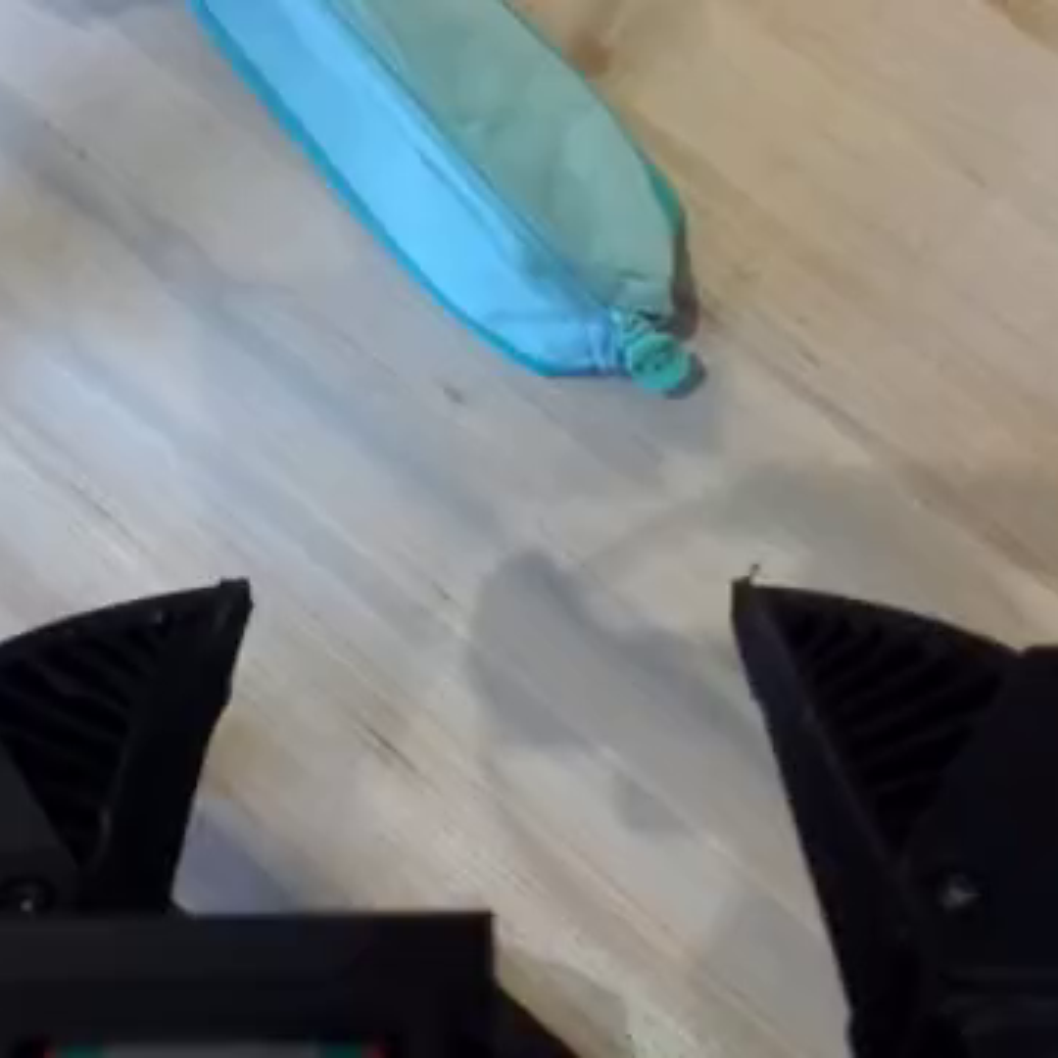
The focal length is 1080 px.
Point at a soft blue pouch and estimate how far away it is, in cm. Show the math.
Location: (462, 136)
Endpoints: (389, 243), (571, 72)
Size in the image = sqrt((571 - 389)**2 + (243 - 72)**2) = 250 px
True size ~ 7.9 cm
Distance = focal length * true size / size in the image = 1080 * 7.9 / 250 = 34.1 cm
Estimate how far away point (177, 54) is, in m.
0.42
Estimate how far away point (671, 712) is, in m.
0.40
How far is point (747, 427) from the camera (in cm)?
38.3
